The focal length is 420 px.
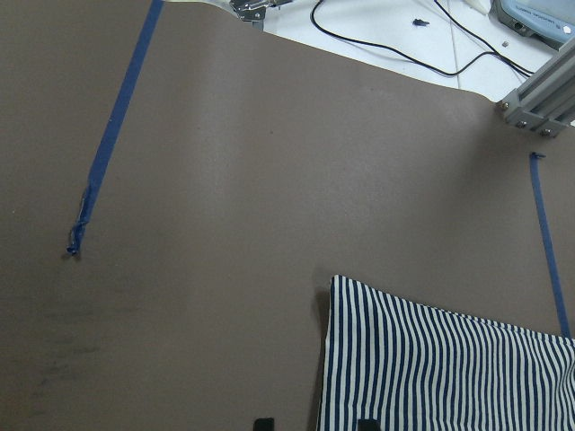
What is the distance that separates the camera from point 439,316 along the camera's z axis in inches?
12.84

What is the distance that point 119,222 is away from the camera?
28.8 cm

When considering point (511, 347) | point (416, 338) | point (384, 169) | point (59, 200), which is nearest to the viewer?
point (59, 200)

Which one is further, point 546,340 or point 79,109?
point 546,340

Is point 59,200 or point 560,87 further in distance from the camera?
point 560,87

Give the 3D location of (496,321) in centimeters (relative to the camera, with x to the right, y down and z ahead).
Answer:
(17.1, 8.5, 34.2)

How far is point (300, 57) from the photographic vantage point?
404mm

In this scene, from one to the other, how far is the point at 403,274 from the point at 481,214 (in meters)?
0.11

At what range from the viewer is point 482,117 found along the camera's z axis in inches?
17.33

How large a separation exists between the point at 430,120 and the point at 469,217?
107 millimetres

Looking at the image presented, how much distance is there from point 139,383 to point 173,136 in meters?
0.18

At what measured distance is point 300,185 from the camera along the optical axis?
343 millimetres

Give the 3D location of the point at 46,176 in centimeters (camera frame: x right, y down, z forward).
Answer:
(-16.6, -2.9, 28.7)

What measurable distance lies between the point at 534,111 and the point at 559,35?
1.354 feet

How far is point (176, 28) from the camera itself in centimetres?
37.4

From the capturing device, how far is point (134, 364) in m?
0.26

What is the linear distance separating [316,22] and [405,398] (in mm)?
506

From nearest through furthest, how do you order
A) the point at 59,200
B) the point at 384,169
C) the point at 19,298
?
1. the point at 19,298
2. the point at 59,200
3. the point at 384,169

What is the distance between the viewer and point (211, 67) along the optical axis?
367mm

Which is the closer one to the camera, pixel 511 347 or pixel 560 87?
pixel 511 347

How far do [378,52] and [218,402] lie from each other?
1.725ft

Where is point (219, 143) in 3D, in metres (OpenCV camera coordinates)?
(-0.055, -0.060, 0.338)

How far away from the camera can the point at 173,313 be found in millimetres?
274
